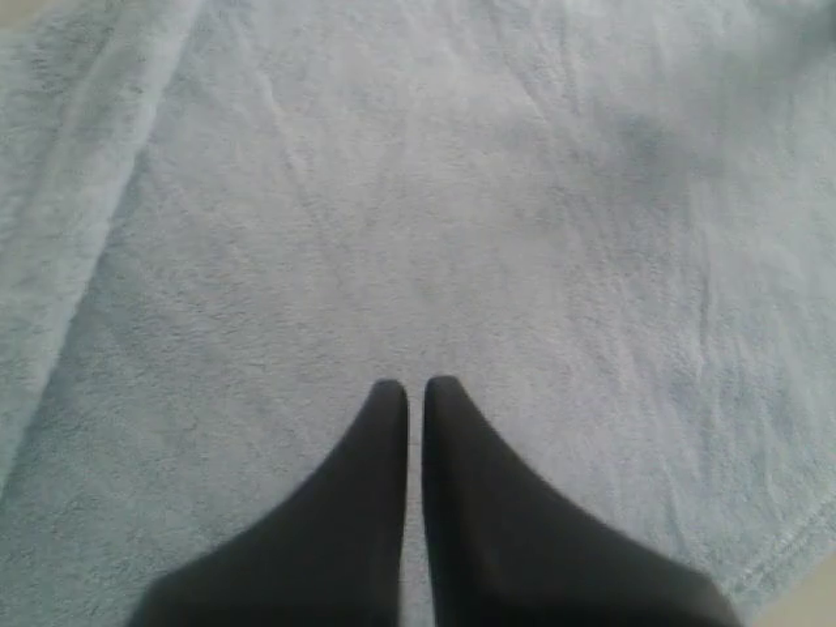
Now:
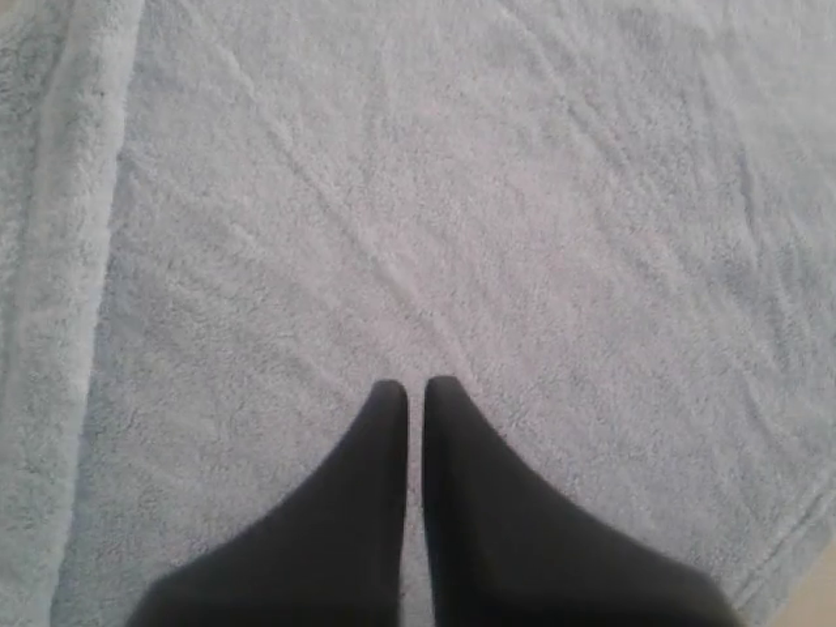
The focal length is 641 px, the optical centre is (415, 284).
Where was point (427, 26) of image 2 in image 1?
[452, 95]
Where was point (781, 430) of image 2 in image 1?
[692, 536]
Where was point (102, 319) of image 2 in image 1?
[78, 313]
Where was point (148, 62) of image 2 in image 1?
[187, 72]
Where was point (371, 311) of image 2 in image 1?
[345, 354]
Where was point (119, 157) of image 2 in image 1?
[138, 157]
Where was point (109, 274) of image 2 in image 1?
[96, 270]
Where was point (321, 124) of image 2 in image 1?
[335, 166]
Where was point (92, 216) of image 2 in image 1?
[94, 209]
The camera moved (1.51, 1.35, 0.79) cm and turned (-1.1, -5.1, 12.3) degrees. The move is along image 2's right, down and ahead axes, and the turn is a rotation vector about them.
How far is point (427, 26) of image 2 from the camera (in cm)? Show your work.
Same point in image 1: (452, 95)
Lens distortion: small
Without the rotation = (452, 95) rotated by (1.1, 5.1, -12.3) degrees = (466, 71)
Shift in y = 71 - 26 = 45 px
Pixels from centre = 71 - 284 = -213 px
Depth = (focal length * move down - pixels from centre * move ahead) / shift = (641 * 1.35 - (-213) * 0.79) / 45 = (865.35 - (-168.27)) / 45 = 1033.62 / 45 = 23.0 cm
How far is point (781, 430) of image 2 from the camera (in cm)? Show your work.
Same point in image 1: (692, 536)
Lens distortion: small
Without the rotation = (692, 536) rotated by (1.1, 5.1, -12.3) degrees = (809, 460)
Shift in y = 460 - 430 = 30 px
Pixels from centre = 460 - 284 = 176 px
Depth = (focal length * move down - pixels from centre * move ahead) / shift = (641 * 1.35 - 176 * 0.79) / 30 = (865.35 - 139.04) / 30 = 726.31 / 30 = 24.2 cm
